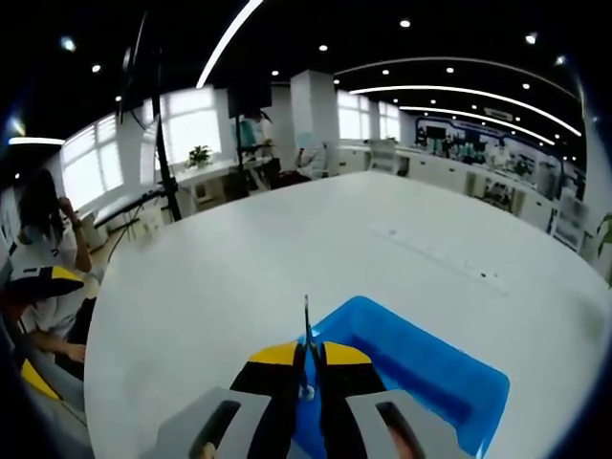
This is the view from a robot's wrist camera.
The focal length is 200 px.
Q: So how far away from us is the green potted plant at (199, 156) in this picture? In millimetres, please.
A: about 2405 millimeters
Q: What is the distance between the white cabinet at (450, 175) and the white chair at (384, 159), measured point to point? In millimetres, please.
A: about 954 millimeters
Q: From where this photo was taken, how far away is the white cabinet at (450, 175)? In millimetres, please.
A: about 1805 millimeters
